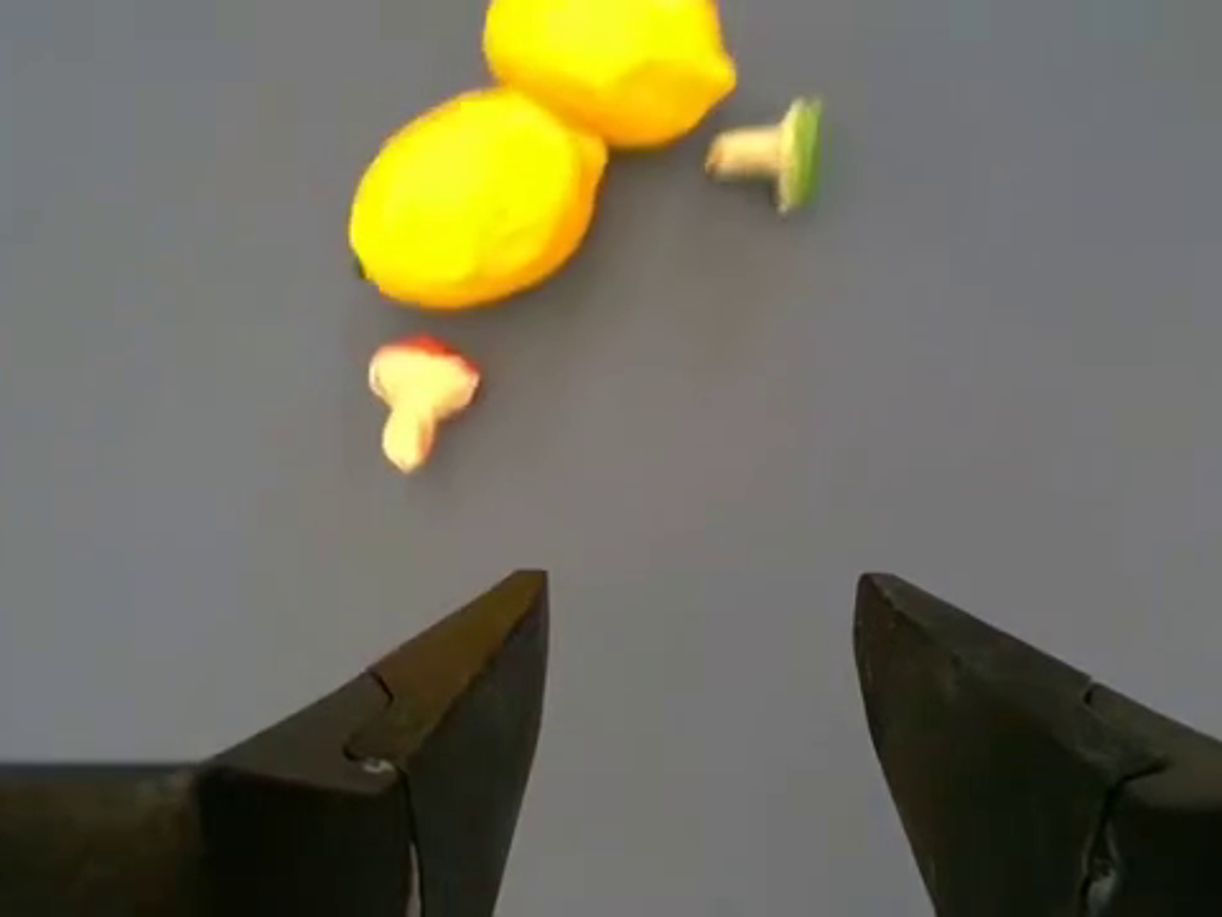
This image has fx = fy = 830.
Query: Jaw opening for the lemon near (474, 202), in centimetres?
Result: 5.5
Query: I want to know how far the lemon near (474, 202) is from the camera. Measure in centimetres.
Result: 20.7
